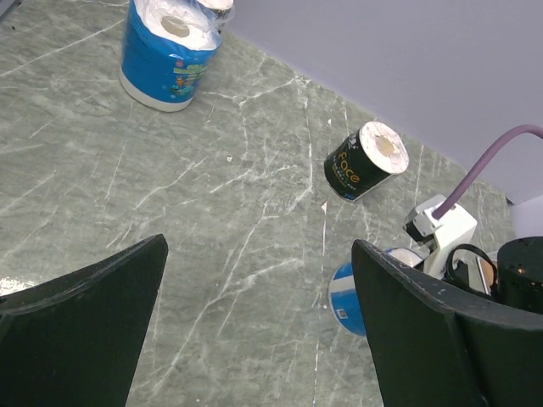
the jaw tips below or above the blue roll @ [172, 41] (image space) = below
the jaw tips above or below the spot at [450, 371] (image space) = above
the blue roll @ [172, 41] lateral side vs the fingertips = left
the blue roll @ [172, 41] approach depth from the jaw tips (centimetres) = 30.7
